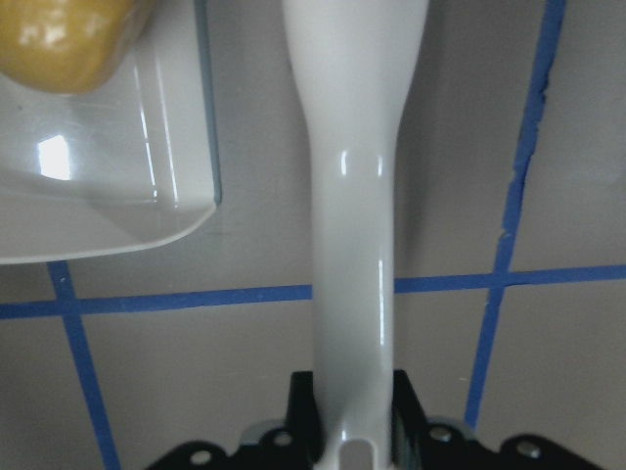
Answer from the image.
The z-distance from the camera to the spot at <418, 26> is 13.7 centimetres.
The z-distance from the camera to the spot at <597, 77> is 21.5 centimetres.
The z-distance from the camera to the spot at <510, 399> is 30.3 centimetres.
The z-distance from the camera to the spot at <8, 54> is 15.3 centimetres.
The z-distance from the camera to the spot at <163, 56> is 19.1 centimetres.
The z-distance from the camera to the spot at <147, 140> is 20.5 centimetres.
